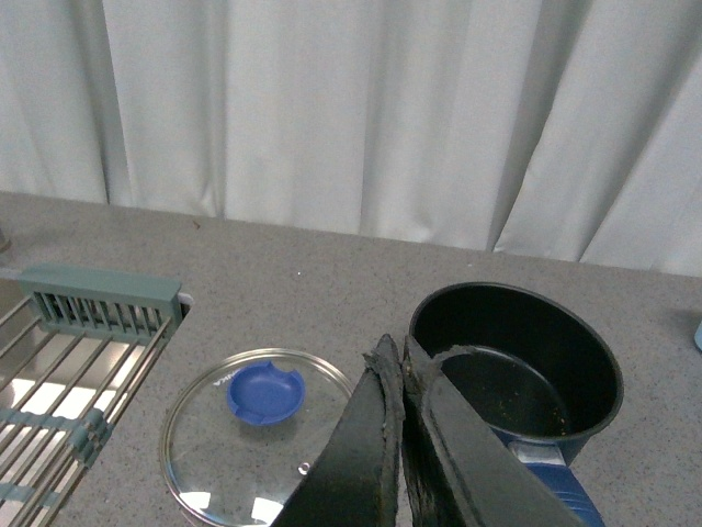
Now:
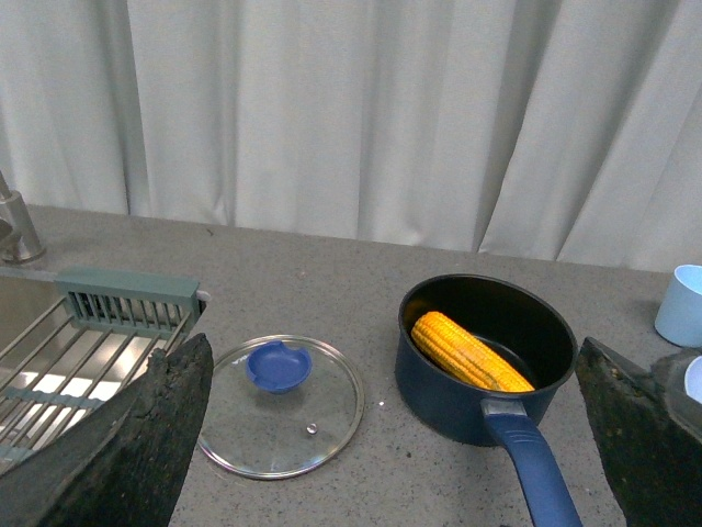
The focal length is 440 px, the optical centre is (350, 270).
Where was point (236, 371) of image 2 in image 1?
[218, 392]
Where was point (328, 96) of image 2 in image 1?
[329, 72]
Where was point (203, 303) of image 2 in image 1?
[186, 307]
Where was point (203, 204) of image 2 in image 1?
[189, 194]
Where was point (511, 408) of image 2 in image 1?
[546, 455]
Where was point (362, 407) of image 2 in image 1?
hidden
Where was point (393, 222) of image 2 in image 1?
[399, 216]
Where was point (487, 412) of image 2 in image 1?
[518, 457]
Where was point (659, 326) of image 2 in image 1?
[699, 340]
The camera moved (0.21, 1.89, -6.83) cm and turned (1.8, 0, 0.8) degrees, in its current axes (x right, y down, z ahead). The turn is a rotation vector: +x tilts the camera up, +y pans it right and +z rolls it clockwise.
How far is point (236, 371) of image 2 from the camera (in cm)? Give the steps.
Same point in image 1: (218, 392)
Lens distortion: small
With the camera's turn undone = (218, 392) rotated by (-1.8, 0, -0.8) degrees = (219, 409)
Shift in y = 409 - 371 = 38 px
Pixels from centre = 409 - 270 = 139 px
Depth = (focal length × move down - pixels from centre × move ahead) / shift = (440 × 1.89 - 139 × (-6.83)) / 38 = (831.6 - (-949.37)) / 38 = 1780.97 / 38 = 46.9 cm
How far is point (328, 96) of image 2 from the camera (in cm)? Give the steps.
Same point in image 1: (329, 72)
Lens distortion: small
With the camera's turn undone = (329, 72) rotated by (-1.8, 0, -0.8) degrees = (327, 89)
Shift in y = 89 - 96 = -7 px, too small to triangulate
Estimated depth ≈ 59.6 cm
